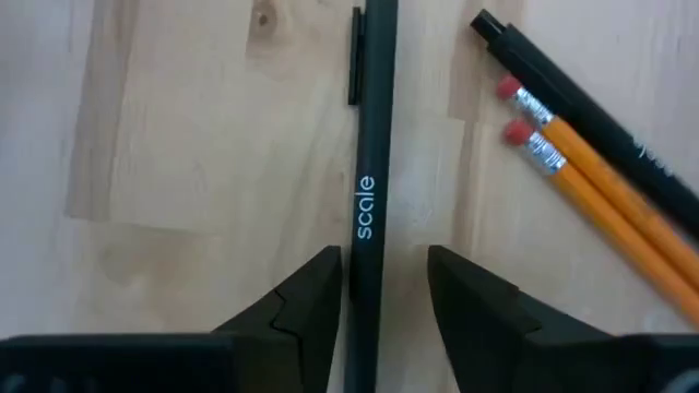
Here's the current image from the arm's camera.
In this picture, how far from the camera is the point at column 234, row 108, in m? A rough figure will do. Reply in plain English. 0.10 m, roughly.
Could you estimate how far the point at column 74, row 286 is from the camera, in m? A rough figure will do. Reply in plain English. Looks like 0.09 m.
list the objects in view Two black pens, two pencils, gripper fingers, wooden surface.
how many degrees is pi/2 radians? Pi/2 radians is 90 degrees.
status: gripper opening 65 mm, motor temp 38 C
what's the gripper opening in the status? The gripper opening is 65 mm.
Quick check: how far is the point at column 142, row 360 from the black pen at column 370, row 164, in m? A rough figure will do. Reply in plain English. Roughly 0.07 m.
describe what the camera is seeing A black gripper is open around a black pen on a light wooden surface, with another black pen and two pencils off to the right.
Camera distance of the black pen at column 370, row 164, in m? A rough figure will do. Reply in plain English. The camera is 0.10 m from the black pen at column 370, row 164.
